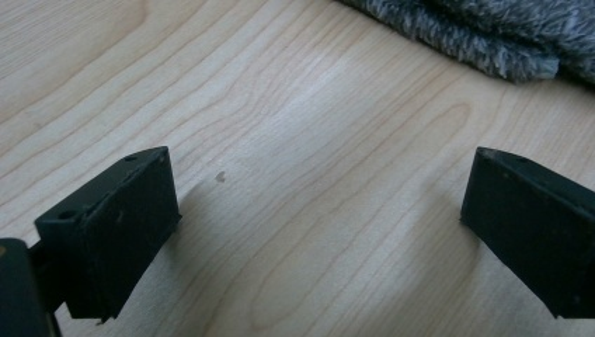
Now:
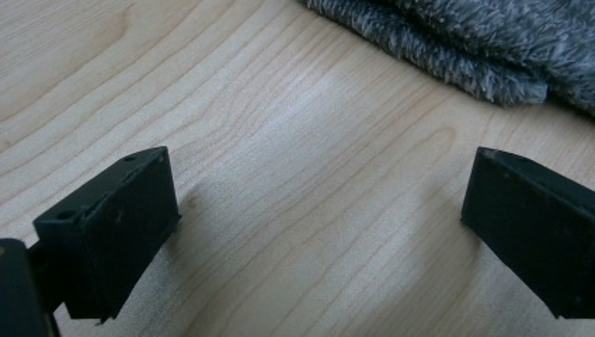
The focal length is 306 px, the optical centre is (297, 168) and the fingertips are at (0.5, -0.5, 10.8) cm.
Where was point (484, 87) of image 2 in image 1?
[497, 64]
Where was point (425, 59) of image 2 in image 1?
[440, 39]
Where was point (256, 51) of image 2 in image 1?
[274, 34]
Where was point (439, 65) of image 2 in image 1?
[453, 44]
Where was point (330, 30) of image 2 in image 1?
[345, 13]
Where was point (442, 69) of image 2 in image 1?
[456, 48]
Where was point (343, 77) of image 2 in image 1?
[359, 58]
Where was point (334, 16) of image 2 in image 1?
out of view
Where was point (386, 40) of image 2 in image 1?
[401, 21]
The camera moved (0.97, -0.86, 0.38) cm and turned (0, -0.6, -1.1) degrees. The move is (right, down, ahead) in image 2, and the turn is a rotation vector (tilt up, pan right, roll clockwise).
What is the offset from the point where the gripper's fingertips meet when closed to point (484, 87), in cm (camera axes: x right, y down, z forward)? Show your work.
Match in image 1: (497, 64)
Lens distortion: small
Corrected for the turn = (497, 64) rotated by (0, 0.6, 1.1) degrees = (504, 67)
Parallax in x = 504 − 484 = 20 px
Pixels from centre = 504 − 297 = 207 px
Depth = (focal length × move right − pixels from centre × move ahead) / parallax = (306 × 0.97 − 207 × 0.38) / 20 = (296.82 − 78.66) / 20 = 218.16 / 20 = 10.9 cm
Right of the camera = (x − centre x) × depth / focal length = (484 − 297) × 10.9 / 306 = 6.7 cm
Down from the camera = (y − centre y) × depth / focal length = (87 − 168) × 10.9 / 306 = -2.9 cm
Offset = (right, down, depth) − fingertips = (6.7, -2.9, 10.9) − (0.5, -0.5, 10.8) = (6.2, -2.4, 0.1) cm
Between the fingers? no
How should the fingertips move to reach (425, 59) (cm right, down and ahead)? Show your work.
Match in image 1: (440, 39)
Lens distortion: small
Corrected for the turn = (440, 39) rotated by (0, 0.6, 1.1) degrees = (446, 41)
Parallax in x = 446 − 425 = 21 px
Pixels from centre = 446 − 297 = 149 px
Depth = (focal length × move right − pixels from centre × move ahead) / parallax = (306 × 0.97 − 149 × 0.38) / 21 = (296.82 − 56.62) / 21 = 240.2 / 21 = 11.4 cm
Right of the camera = (x − centre x) × depth / focal length = (425 − 297) × 11.4 / 306 = 4.8 cm
Down from the camera = (y − centre y) × depth / focal length = (59 − 168) × 11.4 / 306 = -4.1 cm
Offset = (right, down, depth) − fingertips = (4.8, -4.1, 11.4) − (0.5, -0.5, 10.8) = (4.3, -3.6, 0.6) cm
Between the fingers? no
